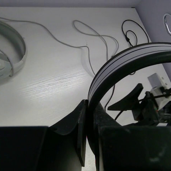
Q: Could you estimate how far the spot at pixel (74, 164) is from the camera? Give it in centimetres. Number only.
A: 7
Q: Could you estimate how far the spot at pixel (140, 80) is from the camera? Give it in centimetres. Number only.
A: 69
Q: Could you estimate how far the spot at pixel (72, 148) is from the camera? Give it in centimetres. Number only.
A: 6
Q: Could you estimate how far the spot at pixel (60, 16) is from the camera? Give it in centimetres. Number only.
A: 60
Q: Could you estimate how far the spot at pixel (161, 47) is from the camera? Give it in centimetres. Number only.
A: 10
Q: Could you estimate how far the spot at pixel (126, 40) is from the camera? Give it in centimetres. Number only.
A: 73
